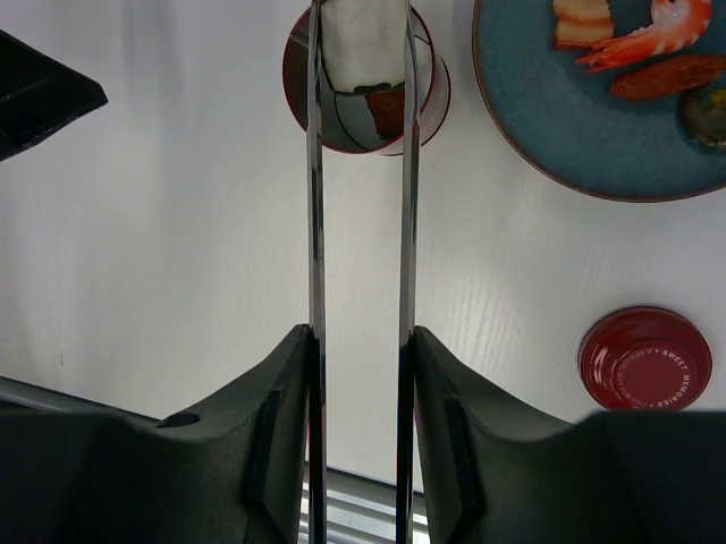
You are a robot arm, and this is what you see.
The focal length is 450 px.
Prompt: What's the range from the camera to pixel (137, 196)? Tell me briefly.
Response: Close to 40.4 centimetres.

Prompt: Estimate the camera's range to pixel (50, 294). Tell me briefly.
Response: About 46.3 centimetres from the camera.

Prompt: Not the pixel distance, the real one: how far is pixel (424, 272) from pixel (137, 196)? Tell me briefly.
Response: That's roughly 27.0 centimetres.

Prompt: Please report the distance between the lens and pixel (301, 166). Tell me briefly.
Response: It's roughly 35.7 centimetres from the lens.

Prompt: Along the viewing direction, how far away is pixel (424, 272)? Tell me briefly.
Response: 35.4 centimetres or so.

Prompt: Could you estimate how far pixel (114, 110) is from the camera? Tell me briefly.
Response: 38.8 centimetres.

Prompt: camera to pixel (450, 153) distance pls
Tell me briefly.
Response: Looks like 32.6 centimetres.

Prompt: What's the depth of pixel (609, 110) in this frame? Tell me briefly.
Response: Roughly 28.4 centimetres.

